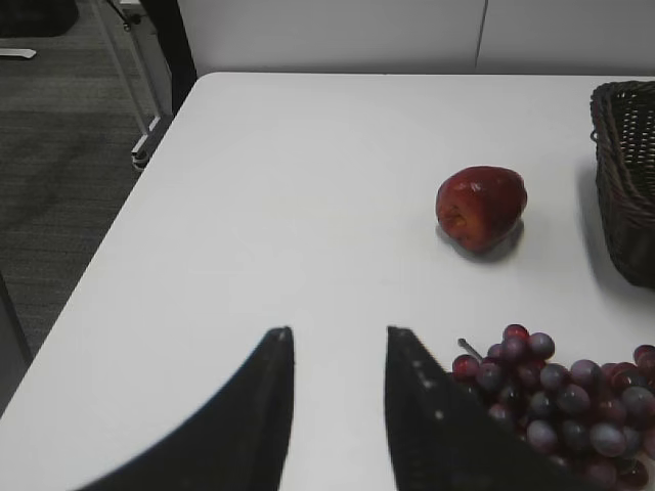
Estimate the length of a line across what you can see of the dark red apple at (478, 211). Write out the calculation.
Real span ≈ 7.1 cm
Edges: (435, 211), (523, 211)
Span in the image = 523 - 435 = 88 px
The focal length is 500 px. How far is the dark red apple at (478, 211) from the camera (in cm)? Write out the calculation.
Distance = focal length · real span / span in the image = 500 · 7.1 / 88 = 40.3 cm
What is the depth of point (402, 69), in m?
0.674
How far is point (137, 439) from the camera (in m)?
0.359
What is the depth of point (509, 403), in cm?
31.2
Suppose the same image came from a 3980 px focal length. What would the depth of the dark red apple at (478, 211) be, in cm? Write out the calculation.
Distance = focal length · real span / span in the image = 3980 · 7.1 / 88 = 321.1 cm
